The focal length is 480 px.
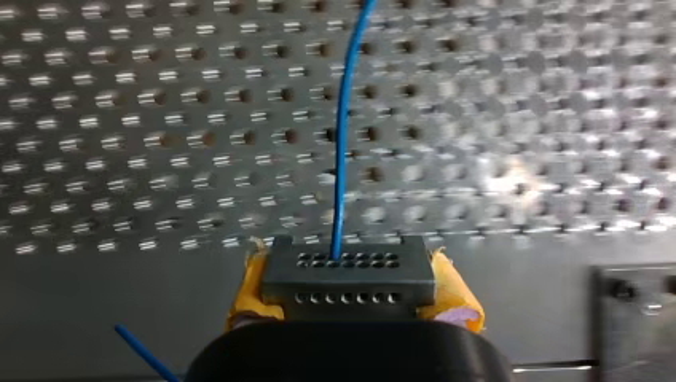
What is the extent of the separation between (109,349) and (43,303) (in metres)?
0.04

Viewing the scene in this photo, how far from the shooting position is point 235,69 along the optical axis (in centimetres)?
22.5

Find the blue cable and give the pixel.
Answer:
(343, 144)

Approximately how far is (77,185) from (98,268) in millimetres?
41

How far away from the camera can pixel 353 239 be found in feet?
0.77

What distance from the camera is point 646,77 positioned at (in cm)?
22.9

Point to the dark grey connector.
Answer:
(349, 280)

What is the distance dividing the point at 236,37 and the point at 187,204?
0.270ft

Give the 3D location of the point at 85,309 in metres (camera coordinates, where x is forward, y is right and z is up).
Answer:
(0.237, -0.125, -0.052)

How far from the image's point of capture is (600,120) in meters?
0.23

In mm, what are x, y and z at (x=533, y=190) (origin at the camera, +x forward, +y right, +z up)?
(234, 94, 7)

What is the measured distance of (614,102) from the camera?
23.0 centimetres

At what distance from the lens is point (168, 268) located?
0.772 feet

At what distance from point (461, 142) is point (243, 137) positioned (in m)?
0.10

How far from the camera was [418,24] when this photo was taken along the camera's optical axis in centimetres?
22.4

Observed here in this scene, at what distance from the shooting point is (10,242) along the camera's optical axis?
0.23 m
